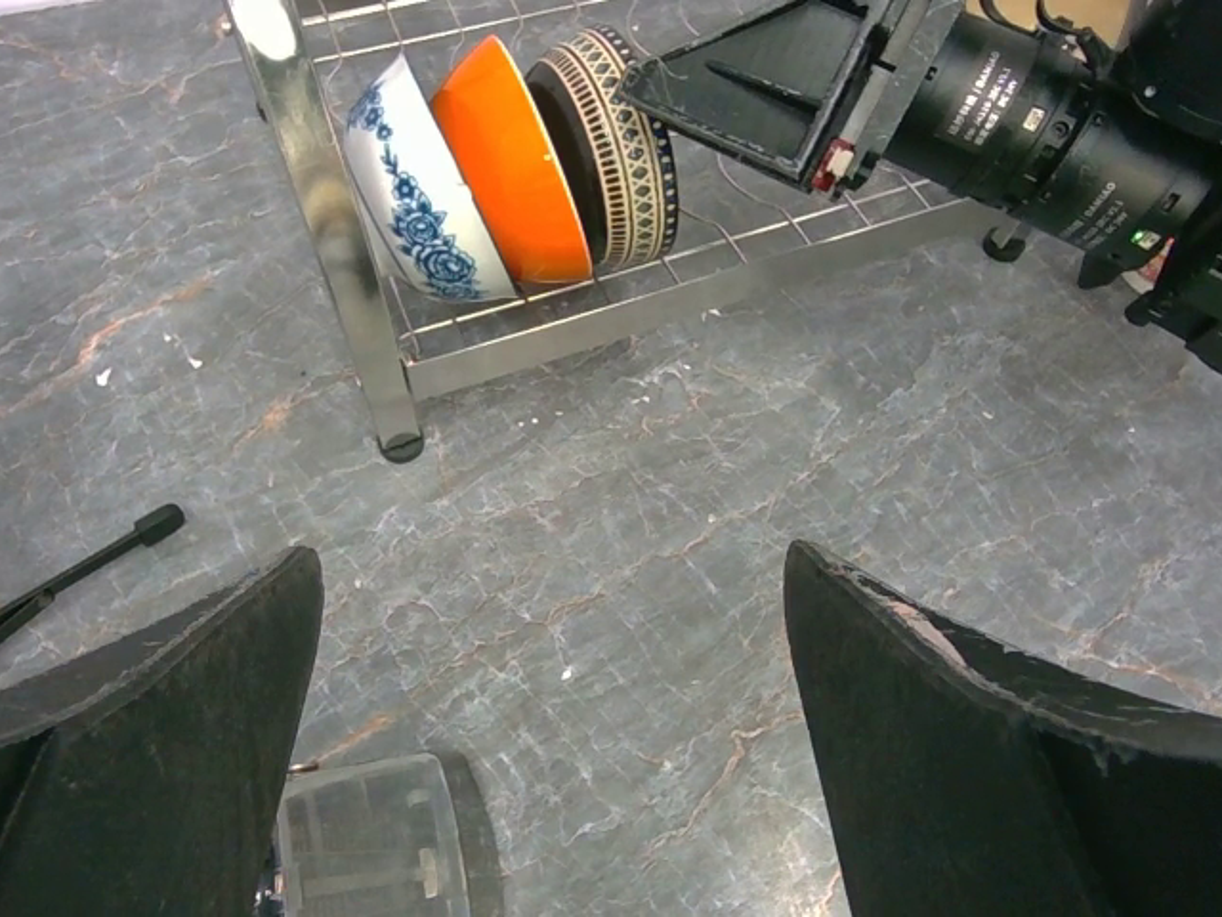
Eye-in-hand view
check: width of the orange bowl near 489,119 < 2.9 inches?
yes
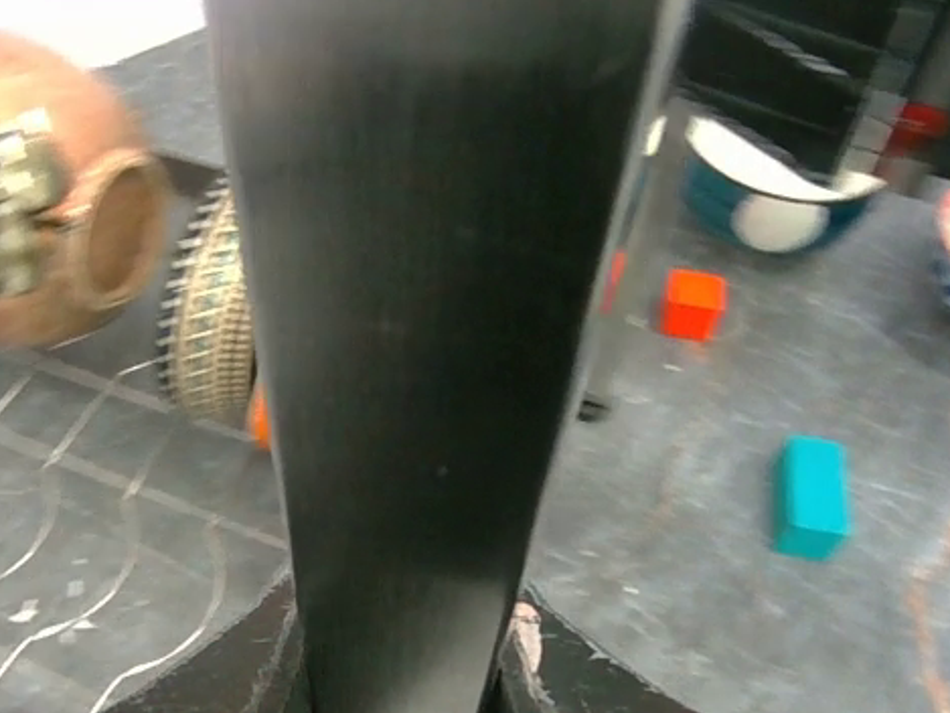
check: width of the small block near 809,487 < 2 inches?
yes
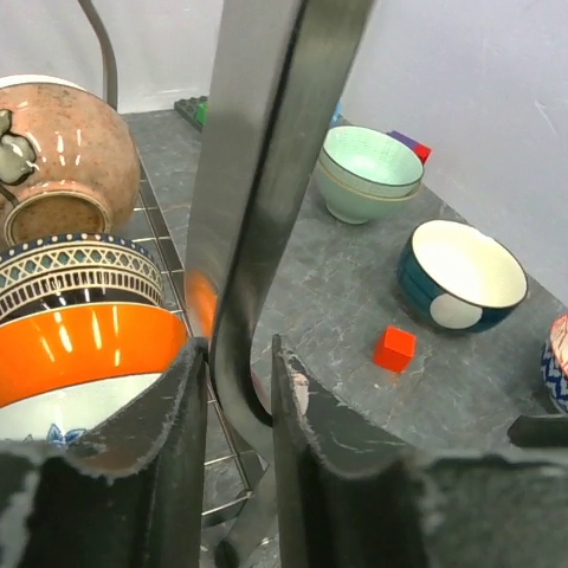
check: width of the dark blue bowl near 459,275 < 3 inches?
no
